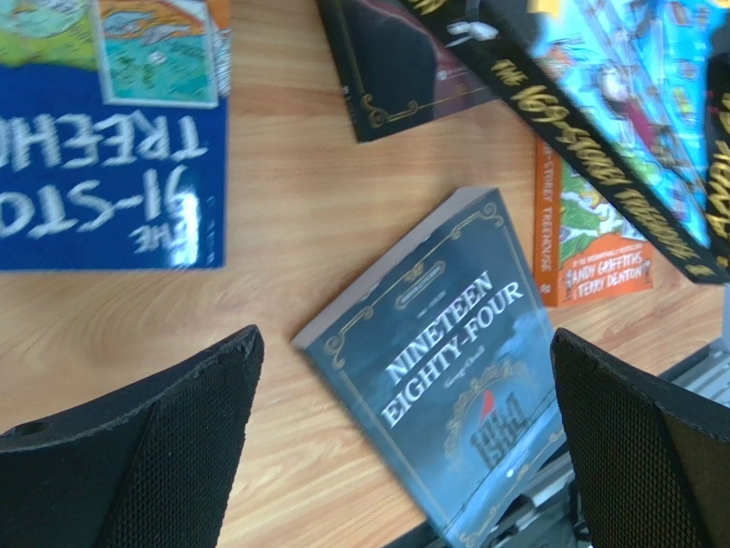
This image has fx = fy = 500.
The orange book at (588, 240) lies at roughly 0.361 meters from the camera.
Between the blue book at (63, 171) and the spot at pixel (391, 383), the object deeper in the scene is the spot at pixel (391, 383).
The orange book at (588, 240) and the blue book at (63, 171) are 0.330 meters apart.
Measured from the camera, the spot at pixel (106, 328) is 0.209 meters away.
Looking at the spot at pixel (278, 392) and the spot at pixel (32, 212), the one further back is the spot at pixel (278, 392).
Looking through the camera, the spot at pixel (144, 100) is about 0.185 meters away.
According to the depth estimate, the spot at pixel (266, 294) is 0.246 meters from the camera.
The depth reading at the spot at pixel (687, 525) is 0.071 meters.
